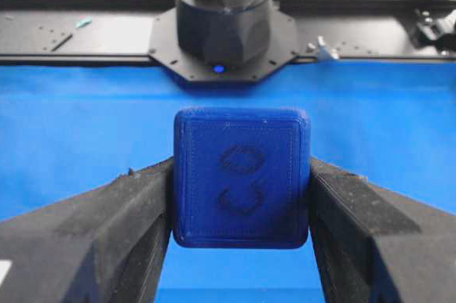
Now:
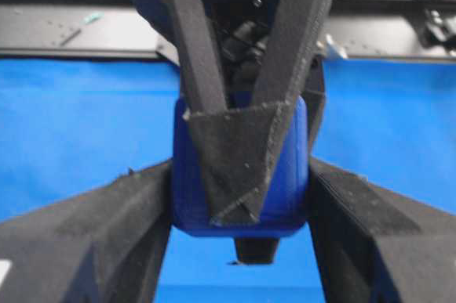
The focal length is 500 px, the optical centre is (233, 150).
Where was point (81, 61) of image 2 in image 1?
[73, 66]
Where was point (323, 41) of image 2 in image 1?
[315, 42]
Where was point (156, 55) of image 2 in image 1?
[149, 60]
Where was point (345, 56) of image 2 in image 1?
[337, 57]
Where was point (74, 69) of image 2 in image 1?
[67, 74]
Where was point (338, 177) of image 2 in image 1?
on the gripper
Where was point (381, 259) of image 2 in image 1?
on the gripper
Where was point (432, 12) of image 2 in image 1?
[423, 12]
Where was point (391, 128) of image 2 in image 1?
[384, 129]
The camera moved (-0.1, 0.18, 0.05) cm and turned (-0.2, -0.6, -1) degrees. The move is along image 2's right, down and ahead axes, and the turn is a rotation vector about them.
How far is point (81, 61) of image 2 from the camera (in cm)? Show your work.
Match in image 1: (73, 66)
Lens distortion: small
Corrected for the turn = (73, 66) rotated by (0.2, 0.6, 1) degrees = (80, 62)
Parallax in x = 80 − 81 = -1 px, too small to triangulate
Depth by eye ≈ 66.5 cm
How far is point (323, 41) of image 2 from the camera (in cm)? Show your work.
Match in image 1: (315, 42)
Lens distortion: small
Corrected for the turn = (315, 42) rotated by (0.2, 0.6, 1) degrees = (322, 41)
Parallax in x = 322 − 323 = -1 px, too small to triangulate
Depth by eye ≈ 72.7 cm
